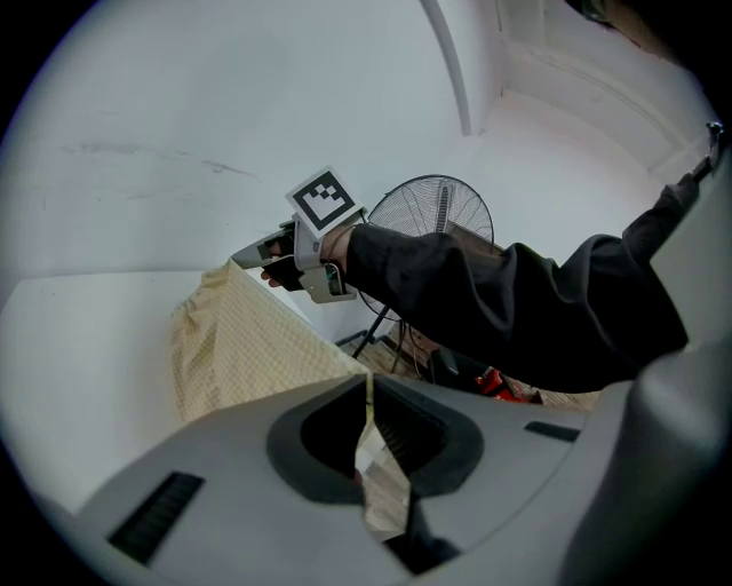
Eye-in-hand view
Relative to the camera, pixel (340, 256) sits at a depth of 0.210 m.
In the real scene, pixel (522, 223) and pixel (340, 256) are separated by 1.713 m, point to point.
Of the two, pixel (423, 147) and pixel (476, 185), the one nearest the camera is pixel (423, 147).
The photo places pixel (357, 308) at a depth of 1.294 m.
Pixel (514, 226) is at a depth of 1.149 m.
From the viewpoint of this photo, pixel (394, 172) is 0.789 m away.
